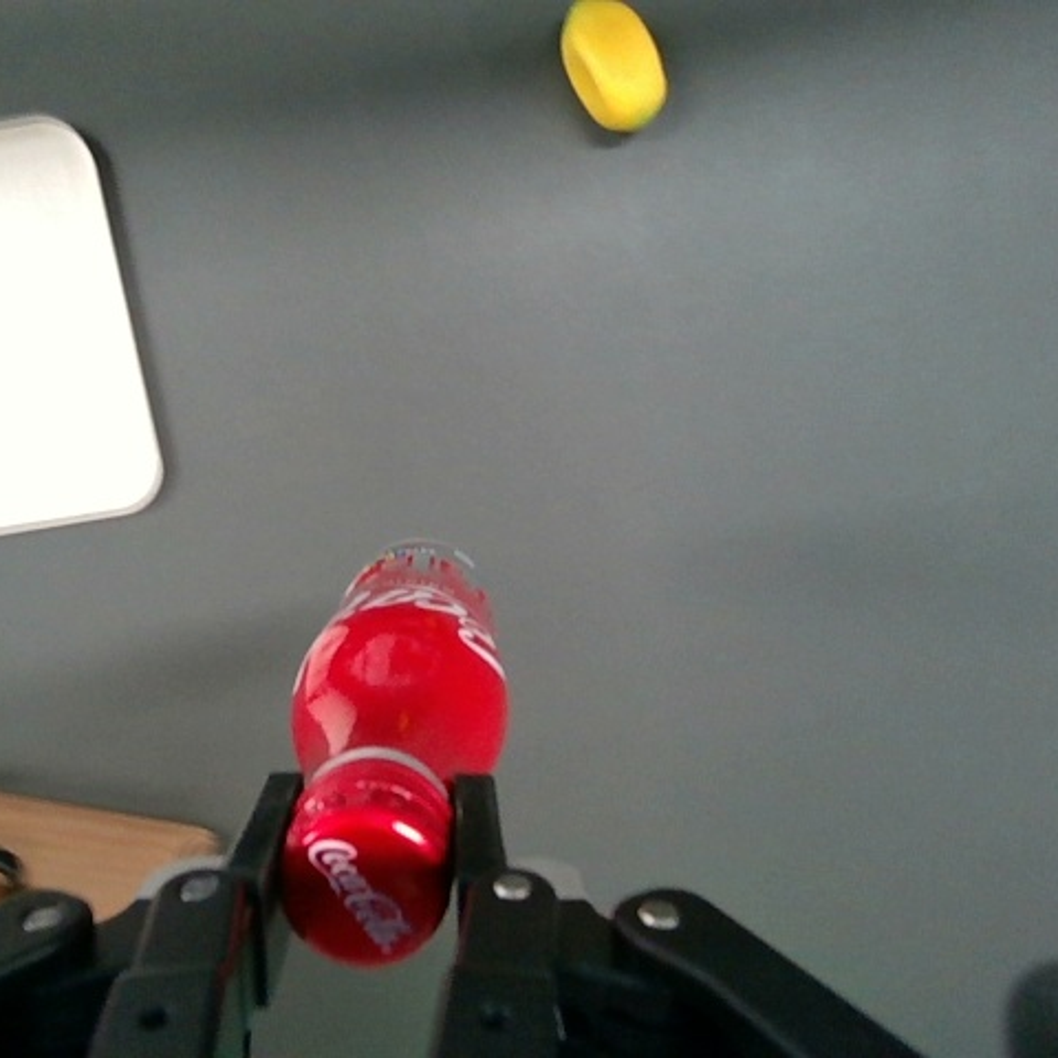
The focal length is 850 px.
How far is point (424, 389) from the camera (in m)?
0.588
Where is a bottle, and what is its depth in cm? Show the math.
Position in the image: (397, 693)
Edge pixels: (293, 744), (495, 762)
Apparent span = sqrt((495 - 293)**2 + (762 - 744)**2) = 203 px
Physical span ~ 4.2 cm
Depth = focal length * physical span / apparent span = 850 * 4.2 / 203 = 17.6 cm
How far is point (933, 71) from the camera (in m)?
0.545
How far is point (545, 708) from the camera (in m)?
0.636
